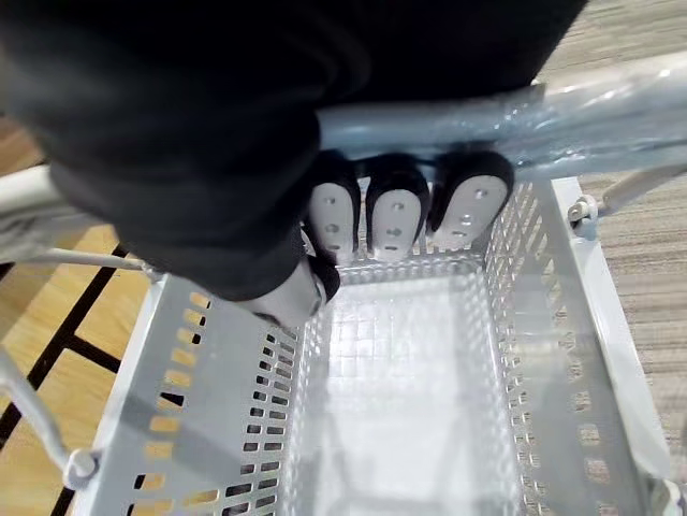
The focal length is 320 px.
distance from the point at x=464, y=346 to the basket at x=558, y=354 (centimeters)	16.9
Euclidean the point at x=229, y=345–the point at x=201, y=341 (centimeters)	3.2
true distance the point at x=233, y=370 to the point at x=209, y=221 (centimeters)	23.3
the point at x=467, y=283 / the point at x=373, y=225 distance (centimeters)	30.1
